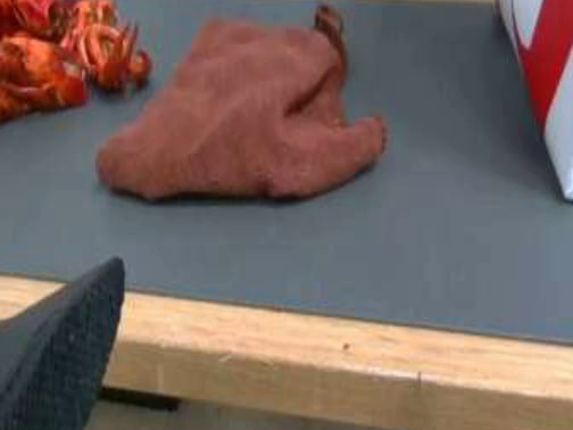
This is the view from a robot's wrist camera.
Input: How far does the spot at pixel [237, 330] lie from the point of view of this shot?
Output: I'd estimate 22.2 cm.
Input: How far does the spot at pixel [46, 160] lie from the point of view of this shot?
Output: I'd estimate 32.7 cm.
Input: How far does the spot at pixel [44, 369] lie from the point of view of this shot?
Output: I'd estimate 8.4 cm.
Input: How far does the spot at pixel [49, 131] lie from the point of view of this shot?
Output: I'd estimate 35.7 cm.
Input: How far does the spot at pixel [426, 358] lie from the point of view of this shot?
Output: I'd estimate 20.8 cm.
